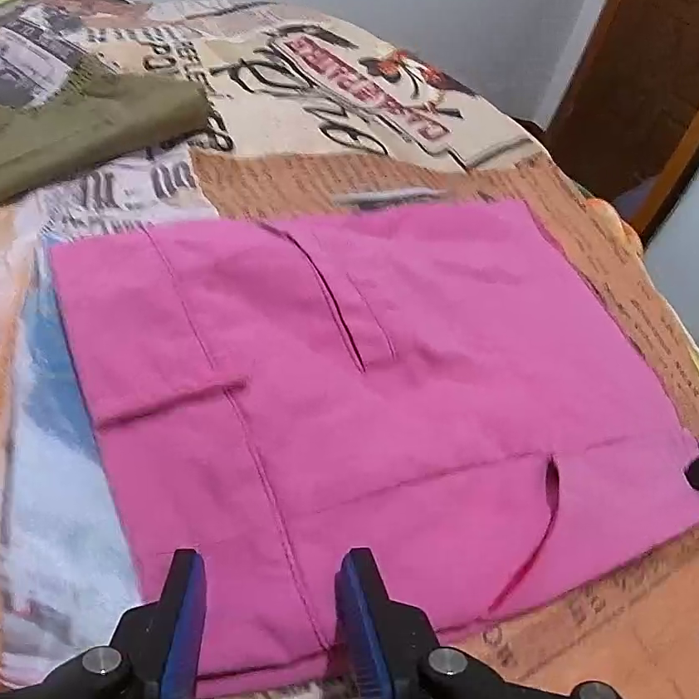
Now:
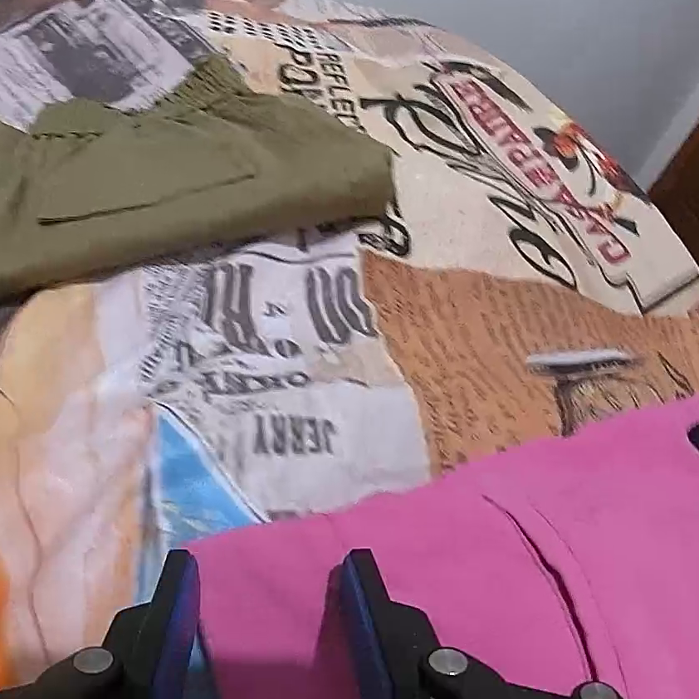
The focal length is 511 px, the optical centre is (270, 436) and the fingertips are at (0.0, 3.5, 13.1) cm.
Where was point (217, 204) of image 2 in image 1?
[86, 138]
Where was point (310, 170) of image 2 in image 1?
[148, 108]
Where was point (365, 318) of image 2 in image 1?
[193, 185]
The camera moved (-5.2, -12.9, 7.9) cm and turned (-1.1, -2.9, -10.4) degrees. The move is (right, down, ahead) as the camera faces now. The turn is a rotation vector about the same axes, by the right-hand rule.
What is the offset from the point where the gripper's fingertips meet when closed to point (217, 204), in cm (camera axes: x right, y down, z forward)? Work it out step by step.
Same point in image 1: (86, 138)
Lens distortion: too large to triangulate
Depth by eye ≈ 23.6 cm
Right of the camera ≈ -2.6 cm
Down from the camera ≈ -11.6 cm
From the fingertips = (right, down, depth) - fingertips = (-2.6, -11.6, 23.6) - (0.0, 3.5, 13.1) = (-2.6, -15.1, 10.5) cm
Between the fingers? no
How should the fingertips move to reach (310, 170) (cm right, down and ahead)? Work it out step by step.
Same point in image 1: (148, 108)
Lens distortion: too large to triangulate
Depth by eye ≈ 24.5 cm
Right of the camera ≈ 2.1 cm
Down from the camera ≈ -14.2 cm
From the fingertips = (right, down, depth) - fingertips = (2.1, -14.2, 24.5) - (0.0, 3.5, 13.1) = (2.1, -17.7, 11.4) cm
Between the fingers? no
